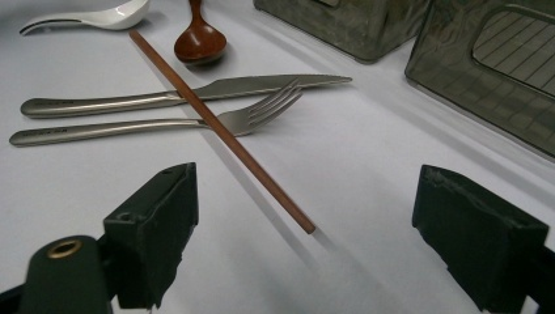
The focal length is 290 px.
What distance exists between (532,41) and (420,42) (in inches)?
4.66

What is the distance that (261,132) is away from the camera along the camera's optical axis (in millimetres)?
178

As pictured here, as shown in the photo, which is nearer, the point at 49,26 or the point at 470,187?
the point at 470,187

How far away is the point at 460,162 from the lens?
15.5 cm

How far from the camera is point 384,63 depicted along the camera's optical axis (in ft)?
0.706

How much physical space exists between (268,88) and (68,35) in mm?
222

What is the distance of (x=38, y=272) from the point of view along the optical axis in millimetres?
51

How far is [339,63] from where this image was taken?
0.716ft

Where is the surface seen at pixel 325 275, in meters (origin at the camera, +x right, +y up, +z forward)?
(0.021, -0.051, 0.123)

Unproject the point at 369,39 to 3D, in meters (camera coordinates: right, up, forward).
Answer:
(0.066, 0.084, 0.203)

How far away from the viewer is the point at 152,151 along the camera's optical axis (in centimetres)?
17.3

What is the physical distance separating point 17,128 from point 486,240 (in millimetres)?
261

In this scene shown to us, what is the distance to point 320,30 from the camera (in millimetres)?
231

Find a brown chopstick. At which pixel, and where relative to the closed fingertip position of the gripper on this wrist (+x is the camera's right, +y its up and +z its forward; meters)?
(224, 135), offset (-0.041, 0.020, 0.061)

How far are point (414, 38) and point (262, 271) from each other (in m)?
0.218

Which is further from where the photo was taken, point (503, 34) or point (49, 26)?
point (49, 26)

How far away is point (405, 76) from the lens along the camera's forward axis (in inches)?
8.03

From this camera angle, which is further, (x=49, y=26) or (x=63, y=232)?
(x=49, y=26)
